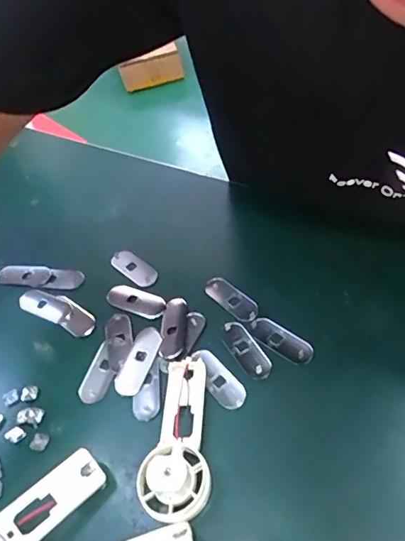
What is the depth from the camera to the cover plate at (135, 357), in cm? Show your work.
Opposite edges: (155, 328), (121, 396)
Actual size parallel to the image plane ≈ 5.4 cm
Apparent size = √((155 - 121)² + (396 - 328)²) = 76 px
Focal length ≈ 440 px
Depth = focal length · actual size / apparent size = 440 · 5.4 / 76 = 31.3 cm
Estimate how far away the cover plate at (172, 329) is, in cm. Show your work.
Opposite edges: (176, 298), (171, 360)
Actual size parallel to the image plane ≈ 4.7 cm
Apparent size = √((176 - 171)² + (360 - 298)²) = 62 px
Depth = focal length · actual size / apparent size = 440 · 4.7 / 62 = 33.4 cm
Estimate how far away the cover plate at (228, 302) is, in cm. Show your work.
Opposite edges: (208, 280), (256, 317)
Actual size parallel to the image plane ≈ 4.7 cm
Apparent size = √((256 - 208)² + (317 - 280)²) = 61 px
Depth = focal length · actual size / apparent size = 440 · 4.7 / 61 = 33.9 cm
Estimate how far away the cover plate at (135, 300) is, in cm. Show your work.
Opposite edges: (107, 292), (163, 311)
Actual size parallel to the image plane ≈ 4.7 cm
Apparent size = √((163 - 107)² + (311 - 292)²) = 59 px
Depth = focal length · actual size / apparent size = 440 · 4.7 / 59 = 35.1 cm
